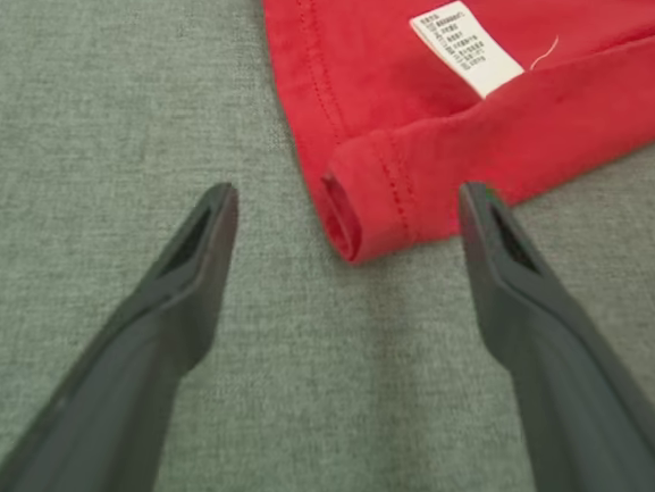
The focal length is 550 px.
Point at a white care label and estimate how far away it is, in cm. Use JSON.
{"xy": [448, 28], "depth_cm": 16.9}
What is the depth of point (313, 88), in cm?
17.0
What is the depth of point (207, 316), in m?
0.09
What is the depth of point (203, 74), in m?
0.18
